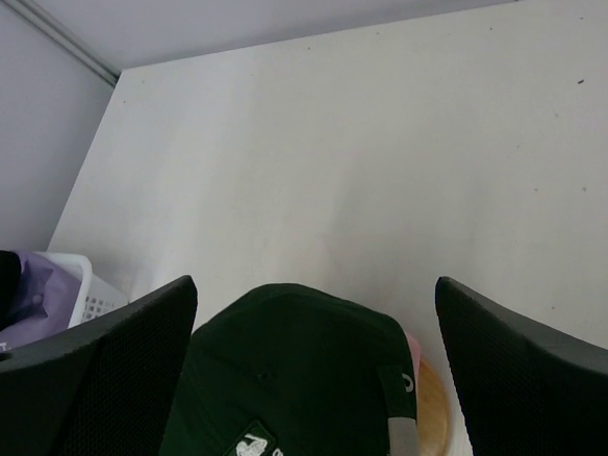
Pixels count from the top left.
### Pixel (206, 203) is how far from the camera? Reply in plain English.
Pixel (206, 203) sits 62.5cm from the camera.

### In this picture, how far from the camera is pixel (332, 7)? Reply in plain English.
The range from the camera to pixel (332, 7) is 61.0cm.

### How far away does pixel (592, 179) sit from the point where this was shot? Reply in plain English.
Seen from the camera, pixel (592, 179) lies at a depth of 39.3cm.

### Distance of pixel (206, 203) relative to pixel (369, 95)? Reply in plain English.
From pixel (369, 95) to pixel (206, 203) it is 28.5cm.

